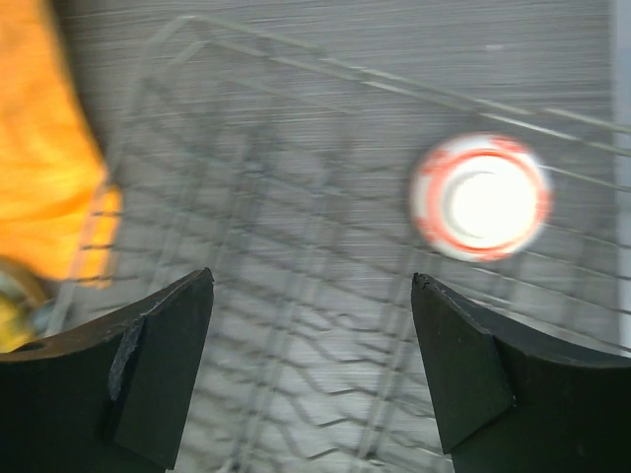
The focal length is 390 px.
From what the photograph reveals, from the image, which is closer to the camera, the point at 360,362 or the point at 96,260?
the point at 360,362

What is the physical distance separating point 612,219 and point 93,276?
0.512 meters

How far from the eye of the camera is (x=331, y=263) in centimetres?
37.7

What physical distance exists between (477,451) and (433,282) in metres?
0.056

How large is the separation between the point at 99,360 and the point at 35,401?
0.016 metres

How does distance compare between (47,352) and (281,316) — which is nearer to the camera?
(47,352)

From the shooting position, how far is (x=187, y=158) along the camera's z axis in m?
0.401

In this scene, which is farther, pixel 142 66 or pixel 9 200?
pixel 142 66

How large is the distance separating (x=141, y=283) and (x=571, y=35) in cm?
49.0

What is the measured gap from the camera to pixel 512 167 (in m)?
0.283

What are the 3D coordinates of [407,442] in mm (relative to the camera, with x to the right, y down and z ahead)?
(84, 192, 356)

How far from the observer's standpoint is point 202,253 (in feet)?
1.283

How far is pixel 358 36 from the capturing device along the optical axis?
1.284 feet

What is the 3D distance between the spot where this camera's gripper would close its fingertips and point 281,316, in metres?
0.239

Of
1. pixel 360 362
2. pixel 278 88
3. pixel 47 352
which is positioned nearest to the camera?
pixel 47 352

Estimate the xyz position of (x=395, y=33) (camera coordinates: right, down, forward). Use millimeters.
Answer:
(80, -204, 387)

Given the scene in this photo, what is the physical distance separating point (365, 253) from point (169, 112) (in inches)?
10.01

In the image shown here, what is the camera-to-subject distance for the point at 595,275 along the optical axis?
1.141 ft

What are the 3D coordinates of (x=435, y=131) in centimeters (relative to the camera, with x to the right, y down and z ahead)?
(11.5, -10.2, 37.5)

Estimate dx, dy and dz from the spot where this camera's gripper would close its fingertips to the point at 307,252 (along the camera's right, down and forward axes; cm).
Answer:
(-0.7, -0.2, 23.1)

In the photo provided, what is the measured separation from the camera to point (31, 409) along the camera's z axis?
0.189ft

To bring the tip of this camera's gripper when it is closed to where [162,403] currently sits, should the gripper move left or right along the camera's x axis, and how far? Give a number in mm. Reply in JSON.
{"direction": "left", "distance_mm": 39}

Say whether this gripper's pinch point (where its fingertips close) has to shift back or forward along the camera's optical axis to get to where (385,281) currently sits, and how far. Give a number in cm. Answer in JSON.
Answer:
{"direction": "forward", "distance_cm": 22.0}

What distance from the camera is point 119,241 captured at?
1.321 feet

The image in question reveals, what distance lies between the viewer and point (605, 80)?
360mm

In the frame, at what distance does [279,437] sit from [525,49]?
1.457 ft

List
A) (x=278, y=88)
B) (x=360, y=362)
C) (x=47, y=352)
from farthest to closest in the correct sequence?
(x=278, y=88) → (x=360, y=362) → (x=47, y=352)
